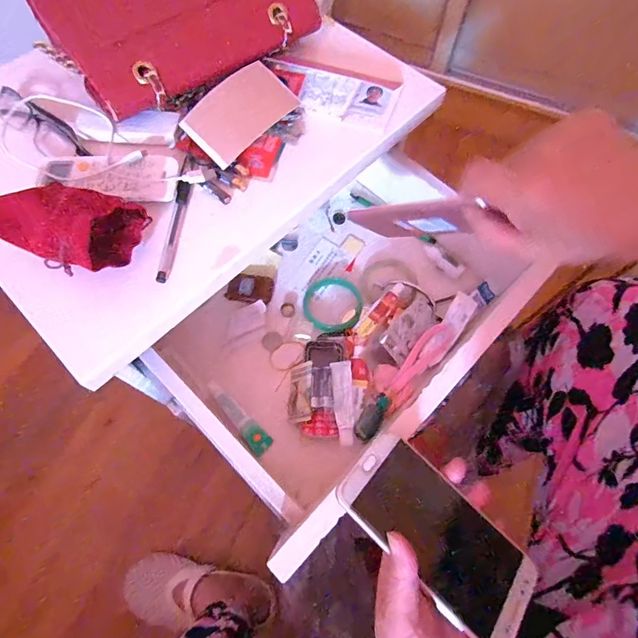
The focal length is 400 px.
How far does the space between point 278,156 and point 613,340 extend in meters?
0.387

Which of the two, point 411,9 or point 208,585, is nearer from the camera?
point 208,585

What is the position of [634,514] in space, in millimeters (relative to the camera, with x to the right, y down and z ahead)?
(298, 185, 382)

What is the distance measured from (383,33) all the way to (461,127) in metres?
0.311

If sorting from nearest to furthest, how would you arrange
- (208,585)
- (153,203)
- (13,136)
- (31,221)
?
(31,221) < (153,203) < (13,136) < (208,585)

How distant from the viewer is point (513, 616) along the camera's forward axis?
0.902ft

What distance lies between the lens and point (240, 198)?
39.3 centimetres

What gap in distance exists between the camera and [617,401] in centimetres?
39.7

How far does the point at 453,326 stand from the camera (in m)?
0.488

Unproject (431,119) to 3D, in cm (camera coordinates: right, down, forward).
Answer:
(31.2, -55.7, 112.7)

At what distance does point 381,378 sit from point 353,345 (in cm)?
5.1

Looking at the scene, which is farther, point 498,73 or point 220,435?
point 498,73

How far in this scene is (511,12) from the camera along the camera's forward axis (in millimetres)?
955

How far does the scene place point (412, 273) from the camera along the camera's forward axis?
1.743 feet

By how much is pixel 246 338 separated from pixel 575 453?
380mm

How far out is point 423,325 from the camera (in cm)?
49.9

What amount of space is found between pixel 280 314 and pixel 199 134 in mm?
220

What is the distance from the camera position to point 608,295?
0.419 m

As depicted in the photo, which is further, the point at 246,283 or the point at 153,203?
the point at 246,283

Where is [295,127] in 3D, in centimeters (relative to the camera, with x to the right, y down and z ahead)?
(-2.5, -20.2, 42.7)

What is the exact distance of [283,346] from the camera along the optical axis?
49.8 cm

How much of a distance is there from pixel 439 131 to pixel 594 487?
101.1 cm

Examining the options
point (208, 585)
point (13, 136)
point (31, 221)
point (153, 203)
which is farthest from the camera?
point (208, 585)
